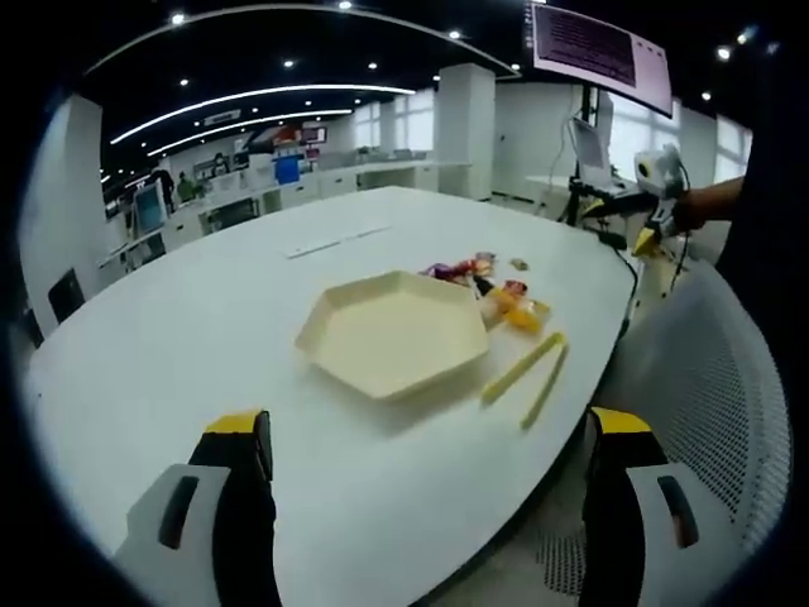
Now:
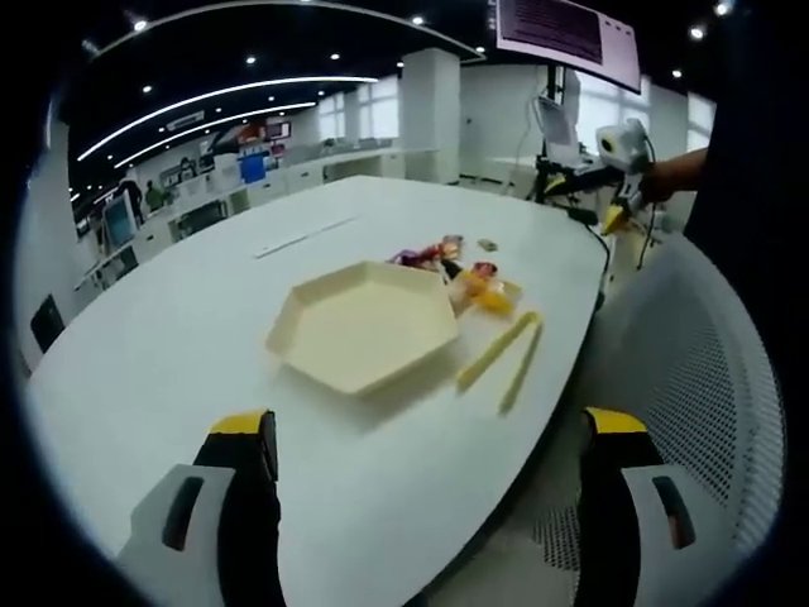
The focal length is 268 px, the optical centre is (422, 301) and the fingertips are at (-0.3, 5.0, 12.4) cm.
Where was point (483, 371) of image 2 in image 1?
[508, 387]
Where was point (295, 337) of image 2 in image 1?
[324, 338]
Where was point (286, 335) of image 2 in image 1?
[316, 336]
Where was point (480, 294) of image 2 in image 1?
[511, 311]
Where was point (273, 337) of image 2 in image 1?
[303, 336]
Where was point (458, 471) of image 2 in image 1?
[475, 482]
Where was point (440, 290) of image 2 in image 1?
[472, 305]
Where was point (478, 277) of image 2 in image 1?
[509, 295]
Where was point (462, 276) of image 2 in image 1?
[493, 293]
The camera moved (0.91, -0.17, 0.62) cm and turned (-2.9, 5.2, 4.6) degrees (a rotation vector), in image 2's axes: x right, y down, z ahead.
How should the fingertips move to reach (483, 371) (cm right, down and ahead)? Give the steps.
Match in image 1: (508, 387)
Lens distortion: small
With the camera's turn undone = (508, 387) rotated by (2.9, -5.2, -4.6) degrees = (487, 364)
Parallax in y = 364 − 371 = -7 px, too small to triangulate
Estimated depth ≈ 25.6 cm
Right of the camera ≈ 6.1 cm
Down from the camera ≈ 7.0 cm
Offset = (right, down, depth) − fingertips = (6.1, 7.0, 25.6) − (-0.3, 5.0, 12.4) = (6.4, 2.0, 13.2) cm
Between the fingers? no
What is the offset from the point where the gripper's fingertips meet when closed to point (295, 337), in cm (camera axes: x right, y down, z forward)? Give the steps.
Match in image 1: (324, 338)
Lens distortion: small
With the camera's turn undone = (324, 338) rotated by (2.9, -5.2, -4.6) degrees = (299, 334)
Parallax in x = 299 − 295 = 4 px, too small to triangulate
Estimated depth ≈ 28.4 cm
Right of the camera ≈ -14.7 cm
Down from the camera ≈ 4.1 cm
Offset = (right, down, depth) − fingertips = (-14.7, 4.1, 28.4) − (-0.3, 5.0, 12.4) = (-14.4, -0.9, 16.0) cm
Between the fingers? no
